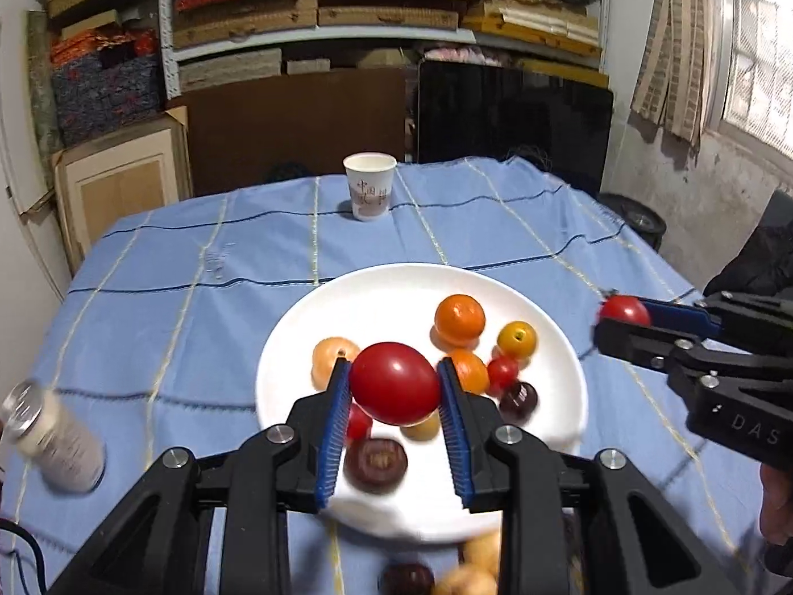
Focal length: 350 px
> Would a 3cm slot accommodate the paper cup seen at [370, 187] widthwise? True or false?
False.
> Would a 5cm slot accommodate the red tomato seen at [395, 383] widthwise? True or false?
True.
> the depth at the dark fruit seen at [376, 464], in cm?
19.9cm.
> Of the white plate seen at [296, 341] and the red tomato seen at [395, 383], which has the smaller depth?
The red tomato.
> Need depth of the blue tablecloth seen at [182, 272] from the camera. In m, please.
0.391m.
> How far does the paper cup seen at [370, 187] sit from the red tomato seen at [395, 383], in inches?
15.4in.
